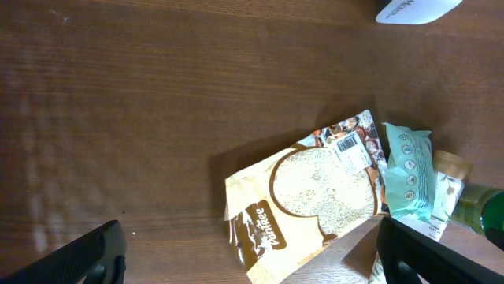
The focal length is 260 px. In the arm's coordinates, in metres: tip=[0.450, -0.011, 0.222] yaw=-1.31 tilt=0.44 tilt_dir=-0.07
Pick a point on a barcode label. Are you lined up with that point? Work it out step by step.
Barcode label: at (349, 142)
Spot straight below the gripper: (223, 162)
Gap right in the image ≈ 0.160 m
Gap up in the image ≈ 0.027 m
Image right, in the arm's axes = (cos(yaw), sin(yaw)) = (cos(-1.31), sin(-1.31)) = (0.258, -0.966)
Image up, in the arm's axes = (-sin(yaw), cos(yaw)) = (0.966, 0.258)
Move = gap right × image right + gap up × image up = 0.160 × (0.258, -0.966) + 0.027 × (0.966, 0.258) = (0.067, -0.148) m
Target = tip + move = (0.450, -0.011) + (0.067, -0.148) = (0.517, -0.159) m
Length of the move = √(0.067² + (-0.148)²) = 0.162 m
Lined up (within 0.02 m)? 0.162 ≥ 0.02, so no
